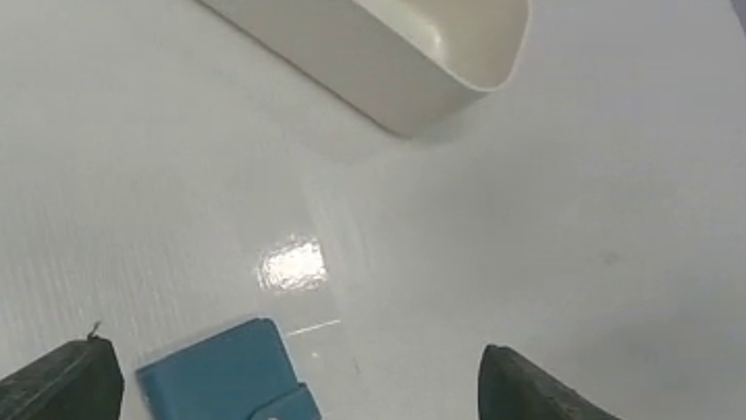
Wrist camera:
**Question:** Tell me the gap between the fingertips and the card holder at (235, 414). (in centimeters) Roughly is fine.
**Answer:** 26cm in a straight line.

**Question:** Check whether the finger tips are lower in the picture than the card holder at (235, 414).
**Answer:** No.

